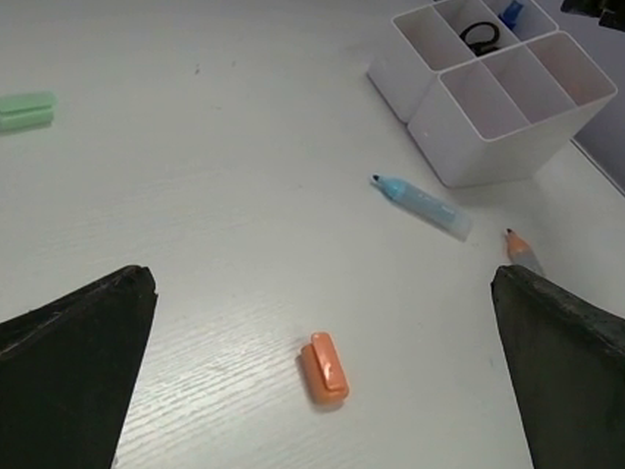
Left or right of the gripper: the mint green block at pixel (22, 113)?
left
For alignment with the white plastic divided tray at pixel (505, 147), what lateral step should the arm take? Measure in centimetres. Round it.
16 right
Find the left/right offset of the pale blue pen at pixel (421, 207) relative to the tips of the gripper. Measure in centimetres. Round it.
8 right
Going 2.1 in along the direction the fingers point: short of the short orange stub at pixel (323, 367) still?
Yes.
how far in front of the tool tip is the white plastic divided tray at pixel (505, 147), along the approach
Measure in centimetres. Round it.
31
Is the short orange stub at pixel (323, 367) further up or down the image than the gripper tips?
Down.
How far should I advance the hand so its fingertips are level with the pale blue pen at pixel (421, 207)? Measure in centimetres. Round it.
26
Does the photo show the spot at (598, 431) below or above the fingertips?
Below.
